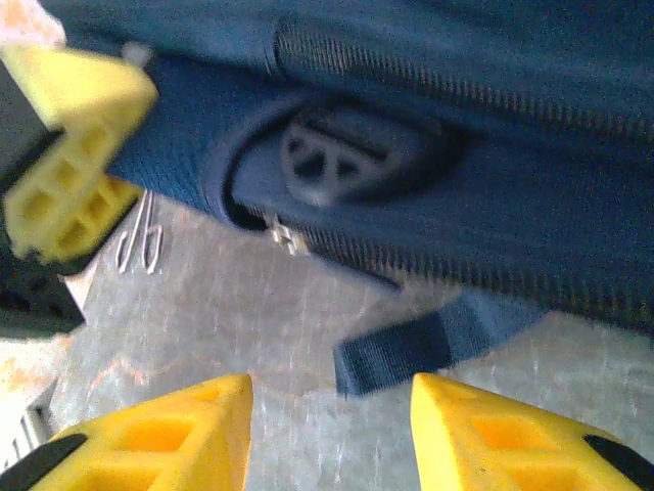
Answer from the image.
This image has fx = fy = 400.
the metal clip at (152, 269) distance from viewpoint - 383 mm
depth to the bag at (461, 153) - 98 mm
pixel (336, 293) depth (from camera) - 228 mm
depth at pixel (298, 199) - 95 mm
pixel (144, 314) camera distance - 374 mm
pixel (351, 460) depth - 197 mm
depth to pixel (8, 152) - 102 mm
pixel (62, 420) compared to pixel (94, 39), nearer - pixel (94, 39)
